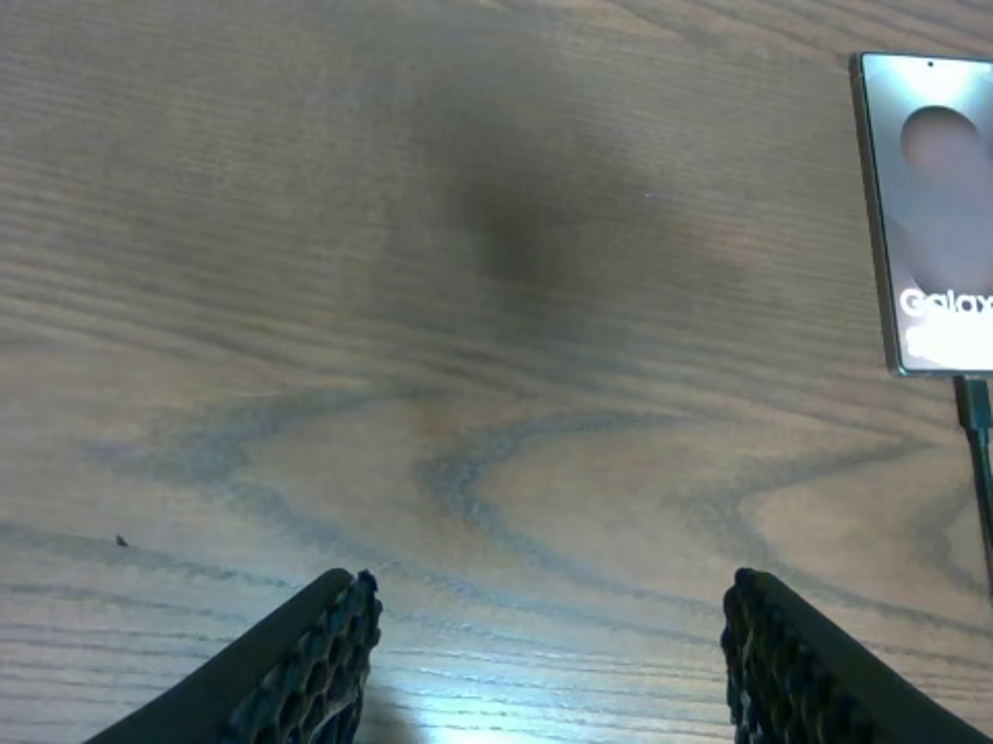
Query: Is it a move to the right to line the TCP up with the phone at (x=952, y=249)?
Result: yes
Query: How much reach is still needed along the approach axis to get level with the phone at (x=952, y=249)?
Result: 231 mm
